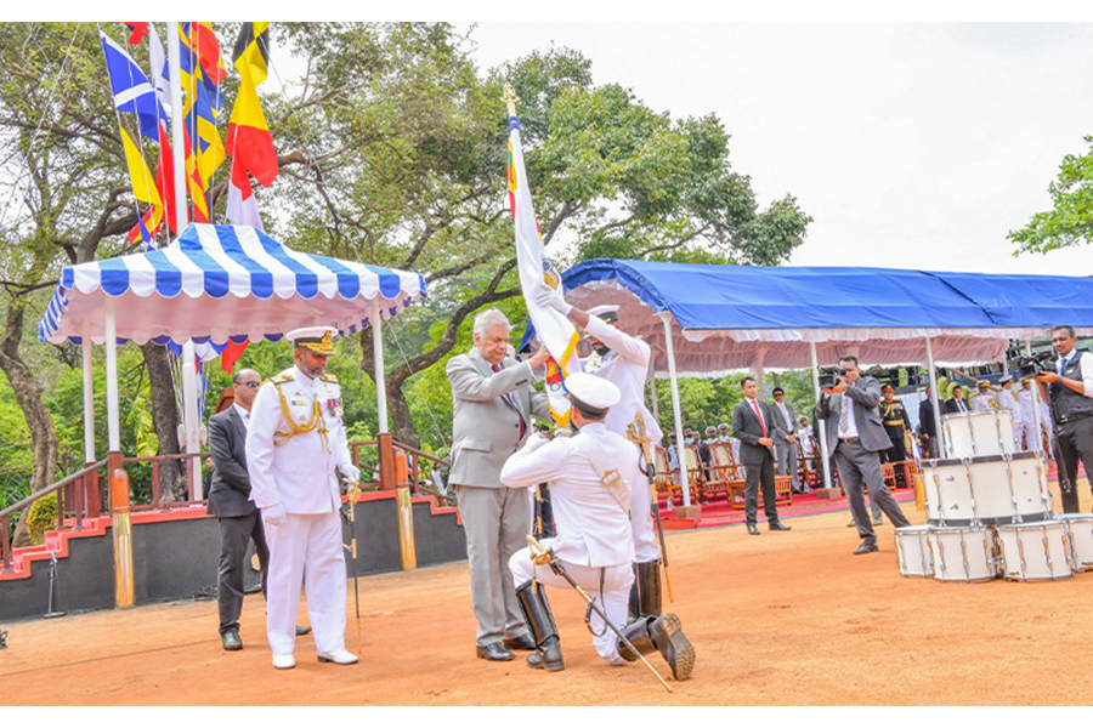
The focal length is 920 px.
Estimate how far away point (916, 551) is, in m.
6.953
